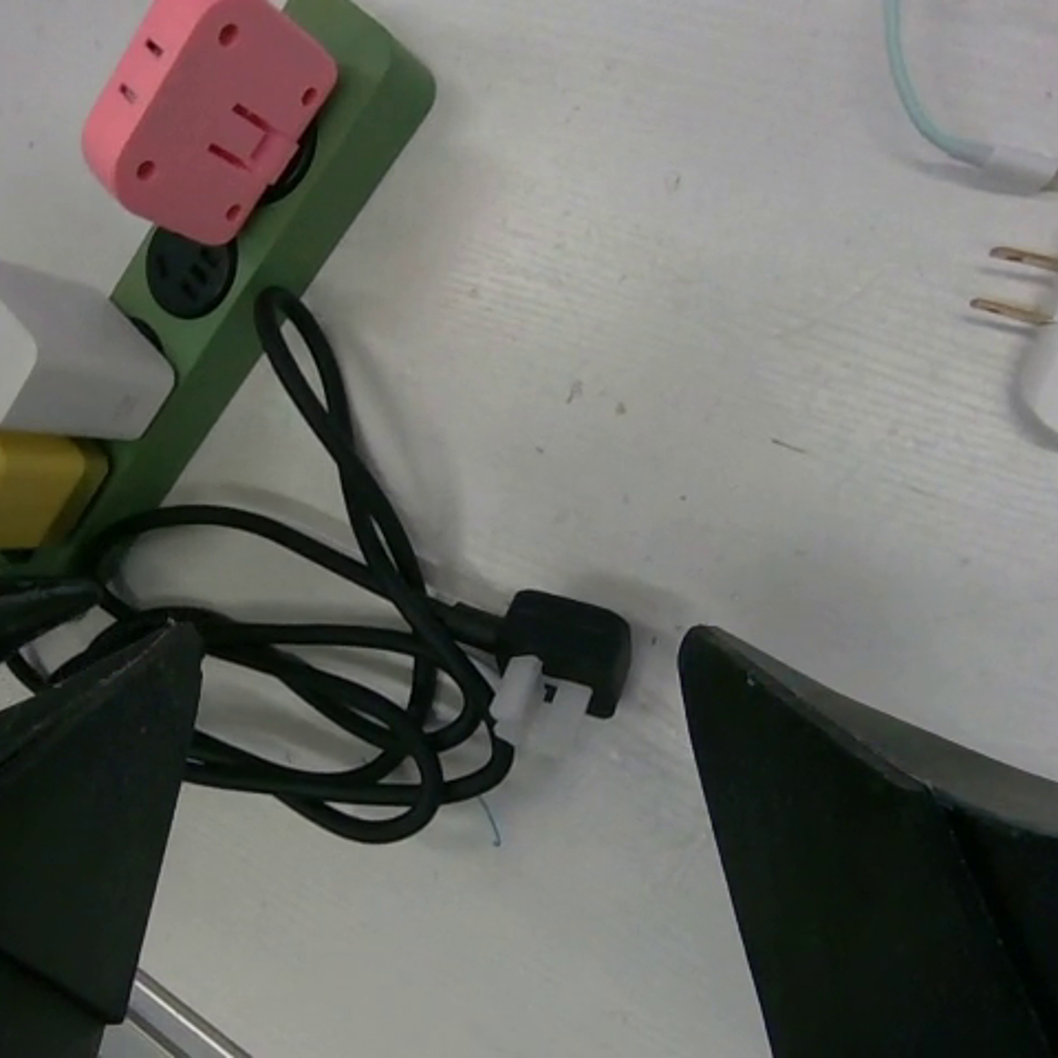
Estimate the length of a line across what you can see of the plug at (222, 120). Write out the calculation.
True size ≈ 5.4 cm
Endpoints: (119, 61), (291, 159)
Size in pixels = √((291 - 119)² + (159 - 61)²) = 198 px
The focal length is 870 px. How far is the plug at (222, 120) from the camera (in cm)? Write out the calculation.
Depth = focal length × true size / size in pixels = 870 × 5.4 / 198 = 23.7 cm
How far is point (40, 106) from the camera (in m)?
0.347
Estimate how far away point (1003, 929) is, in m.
0.064
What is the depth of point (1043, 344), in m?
0.201
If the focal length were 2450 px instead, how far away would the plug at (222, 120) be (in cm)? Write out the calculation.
Depth = focal length × true size / size in pixels = 2450 × 5.4 / 198 = 66.8 cm
